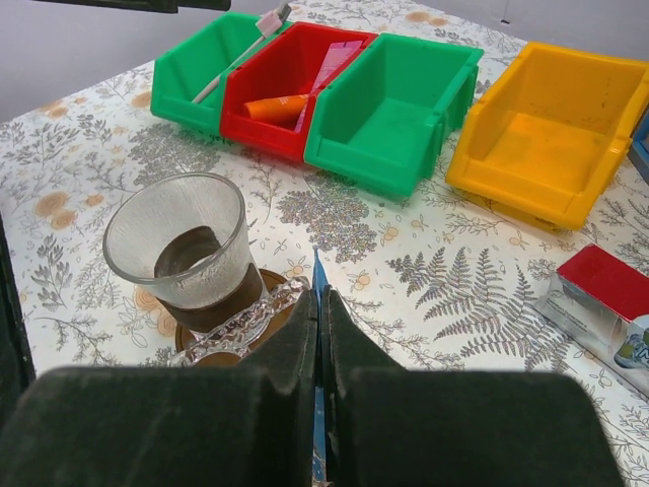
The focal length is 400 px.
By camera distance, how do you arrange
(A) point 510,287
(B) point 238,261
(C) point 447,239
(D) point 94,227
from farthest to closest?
1. (D) point 94,227
2. (C) point 447,239
3. (A) point 510,287
4. (B) point 238,261

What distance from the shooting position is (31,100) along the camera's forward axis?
0.658 meters

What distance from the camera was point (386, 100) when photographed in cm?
49.1

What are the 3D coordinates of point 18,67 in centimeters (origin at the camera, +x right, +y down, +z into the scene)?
(-48.3, -28.5, 62.2)

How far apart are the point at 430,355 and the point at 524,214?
171 mm

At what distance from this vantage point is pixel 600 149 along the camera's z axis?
37.5 centimetres

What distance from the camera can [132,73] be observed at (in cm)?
65.4

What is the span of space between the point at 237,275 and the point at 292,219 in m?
0.175

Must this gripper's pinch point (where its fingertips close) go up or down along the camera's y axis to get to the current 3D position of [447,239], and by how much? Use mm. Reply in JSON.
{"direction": "up", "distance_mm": 26}

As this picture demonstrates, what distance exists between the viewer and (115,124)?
0.561m

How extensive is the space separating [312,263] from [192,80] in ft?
1.127

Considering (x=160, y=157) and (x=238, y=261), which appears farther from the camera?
(x=160, y=157)

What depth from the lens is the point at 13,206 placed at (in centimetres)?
47.4

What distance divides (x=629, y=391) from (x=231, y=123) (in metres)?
0.435

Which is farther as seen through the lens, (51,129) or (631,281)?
(51,129)

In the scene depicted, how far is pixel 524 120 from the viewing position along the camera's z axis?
17.66 inches

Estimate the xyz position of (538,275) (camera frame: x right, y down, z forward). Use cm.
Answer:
(17.8, 2.3, 32.9)

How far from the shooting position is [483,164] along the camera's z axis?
35.5cm

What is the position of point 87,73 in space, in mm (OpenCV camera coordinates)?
(-410, -301, 680)

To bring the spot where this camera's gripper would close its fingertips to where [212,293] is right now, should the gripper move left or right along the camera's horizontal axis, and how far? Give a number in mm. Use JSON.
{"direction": "left", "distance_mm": 63}

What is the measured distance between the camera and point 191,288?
21.4 cm

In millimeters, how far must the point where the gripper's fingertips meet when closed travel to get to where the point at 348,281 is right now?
202

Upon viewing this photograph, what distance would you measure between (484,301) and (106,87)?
64.8 cm

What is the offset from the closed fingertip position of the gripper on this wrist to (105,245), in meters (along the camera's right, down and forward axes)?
(-0.121, -0.021, 0.071)

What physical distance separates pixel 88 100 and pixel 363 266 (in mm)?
536

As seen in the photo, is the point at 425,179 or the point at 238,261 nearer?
the point at 238,261

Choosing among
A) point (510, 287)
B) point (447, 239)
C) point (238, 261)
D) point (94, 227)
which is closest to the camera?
point (238, 261)
